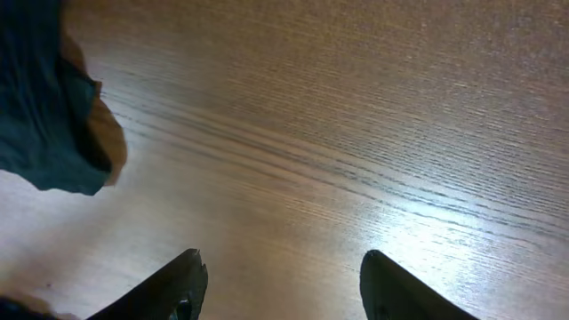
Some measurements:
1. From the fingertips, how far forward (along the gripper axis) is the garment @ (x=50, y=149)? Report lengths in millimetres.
156 mm
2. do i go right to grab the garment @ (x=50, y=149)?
Nope
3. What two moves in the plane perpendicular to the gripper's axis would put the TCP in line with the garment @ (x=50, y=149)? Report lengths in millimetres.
Left 202 mm, down 25 mm
